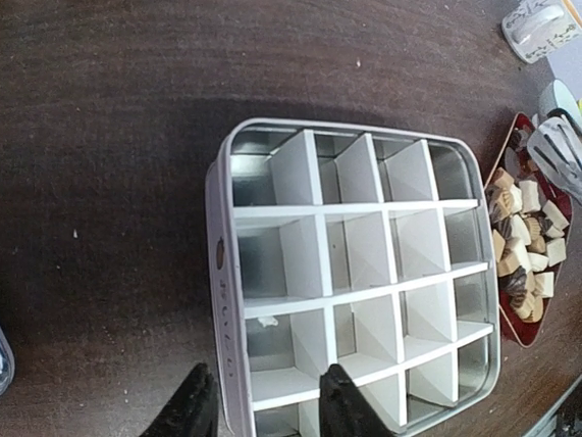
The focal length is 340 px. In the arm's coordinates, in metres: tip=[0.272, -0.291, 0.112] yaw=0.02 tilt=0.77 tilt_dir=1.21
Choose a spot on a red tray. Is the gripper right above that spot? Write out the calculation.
Red tray: at (524, 334)
Where the gripper would land: (226, 352)
Error right in the image ≈ 0.312 m
Error up in the image ≈ -0.031 m (measured in the arm's xy plane; from this camera angle, the point appears above the landing spot)
Image right, in the arm's axes = (cos(yaw), sin(yaw)) = (cos(0.02), sin(0.02)) = (1.000, 0.020)
Image up, in the arm's axes = (-sin(yaw), cos(yaw)) = (-0.020, 1.000)
Move = error right × image right + error up × image up = 0.312 × (1.000, 0.020) + (-0.031) × (-0.020, 1.000) = (0.313, -0.025) m
New position = tip + move = (0.272, -0.291) + (0.313, -0.025) = (0.585, -0.316) m
Length of the move = √(0.313² + (-0.025)²) = 0.314 m
Lined up (within 0.02 m)? 0.314 ≥ 0.02, so no
